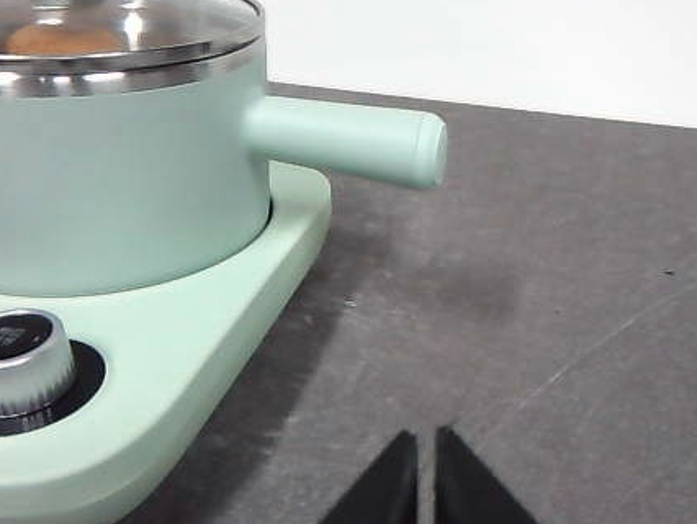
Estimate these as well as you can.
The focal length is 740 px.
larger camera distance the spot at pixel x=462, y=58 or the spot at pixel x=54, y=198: The spot at pixel x=462, y=58
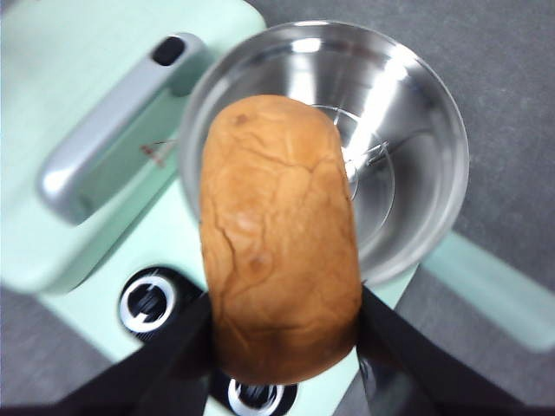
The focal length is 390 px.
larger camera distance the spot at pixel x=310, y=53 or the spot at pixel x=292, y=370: The spot at pixel x=310, y=53
